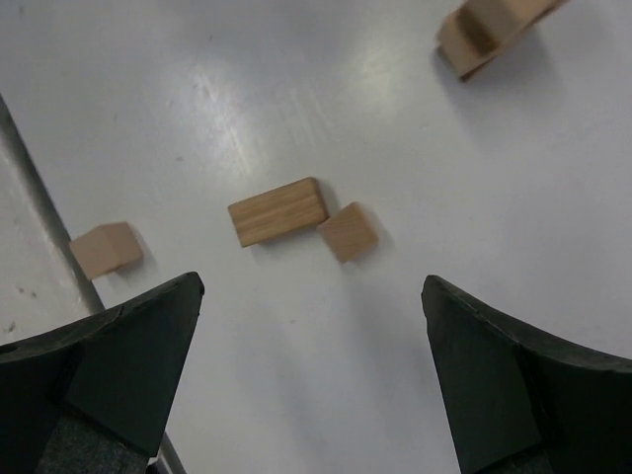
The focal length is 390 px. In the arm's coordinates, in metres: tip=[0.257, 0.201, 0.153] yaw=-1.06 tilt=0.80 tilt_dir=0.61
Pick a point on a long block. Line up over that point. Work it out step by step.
Long block: pixel (278, 211)
Spot straight below the gripper: (333, 250)
Gap right in the picture: about -0.037 m
Gap up in the picture: about 0.026 m
Picture right, in the arm's axes = (cos(yaw), sin(yaw)) = (cos(-1.06), sin(-1.06)) = (0.489, -0.872)
Picture up, in the arm's axes = (-sin(yaw), cos(yaw)) = (0.872, 0.489)
Move = gap right * picture right + gap up * picture up = -0.037 * (0.489, -0.872) + 0.026 * (0.872, 0.489) = (0.005, 0.045) m
Goal = tip + move = (0.257, 0.201) + (0.005, 0.045) = (0.262, 0.246) m
Distance to move = sqrt(0.005^2 + 0.045^2) = 0.045 m
Lined up to begin with (within 0.02 m)? 0.045 >= 0.02, so no
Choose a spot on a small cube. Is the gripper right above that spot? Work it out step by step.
Small cube: pixel (347, 231)
Spot straight below the gripper: (333, 250)
Gap right in the picture: about 0.009 m
Gap up in the picture: about 0.013 m
Picture right, in the arm's axes = (cos(yaw), sin(yaw)) = (cos(-1.06), sin(-1.06)) = (0.489, -0.872)
Picture up, in the arm's axes = (-sin(yaw), cos(yaw)) = (0.872, 0.489)
Move = gap right * picture right + gap up * picture up = 0.009 * (0.489, -0.872) + 0.013 * (0.872, 0.489) = (0.016, -0.001) m
Goal = tip + move = (0.257, 0.201) + (0.016, -0.001) = (0.273, 0.200) m
Distance to move = sqrt(0.016^2 + (-0.001)^2) = 0.016 m
Lined up (within 0.02 m)? 0.016 < 0.02, so yes
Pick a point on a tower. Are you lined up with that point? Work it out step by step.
Tower: pixel (489, 35)
Spot straight below the gripper: (333, 250)
Gap right in the picture: about 0.084 m
Gap up in the picture: about 0.119 m
Picture right, in the arm's axes = (cos(yaw), sin(yaw)) = (cos(-1.06), sin(-1.06)) = (0.489, -0.872)
Picture up, in the arm's axes = (-sin(yaw), cos(yaw)) = (0.872, 0.489)
Move = gap right * picture right + gap up * picture up = 0.084 * (0.489, -0.872) + 0.119 * (0.872, 0.489) = (0.145, -0.015) m
Goal = tip + move = (0.257, 0.201) + (0.145, -0.015) = (0.402, 0.186) m
Distance to move = sqrt(0.145^2 + (-0.015)^2) = 0.146 m
Lined up (within 0.02 m)? 0.146 >= 0.02, so no
